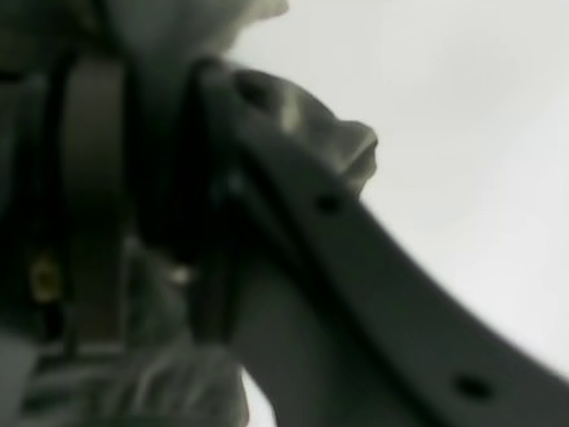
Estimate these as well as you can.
Estimate the true distance between the spot at pixel [514, 305] and the spot at pixel [568, 319]. Round it.
0.02m.
Depth reading at the spot at pixel [426, 79]? Round it.
0.25m.
Distance from camera to the spot at pixel [301, 78] minus distance to the spot at pixel [280, 213]: what is it? Round it.
0.14m.
